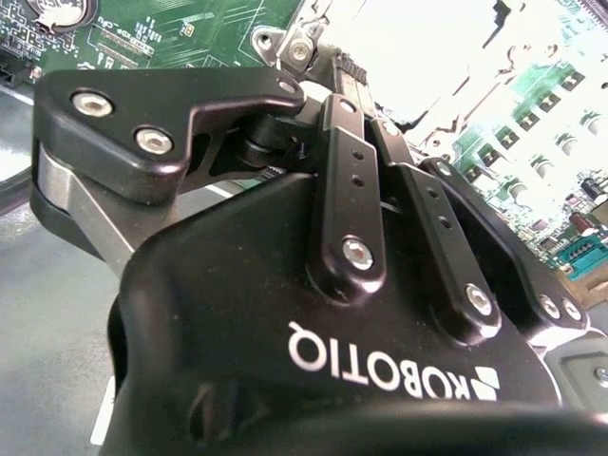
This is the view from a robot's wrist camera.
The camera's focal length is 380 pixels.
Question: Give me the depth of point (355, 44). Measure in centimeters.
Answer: 17.6 centimeters.

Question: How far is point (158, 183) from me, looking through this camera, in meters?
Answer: 0.081 meters.

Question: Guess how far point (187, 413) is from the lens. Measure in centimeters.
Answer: 5.4 centimeters.

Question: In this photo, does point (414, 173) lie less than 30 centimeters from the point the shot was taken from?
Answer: Yes.

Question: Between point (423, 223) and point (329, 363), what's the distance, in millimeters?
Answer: 51 millimeters.

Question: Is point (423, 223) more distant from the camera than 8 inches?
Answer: No.

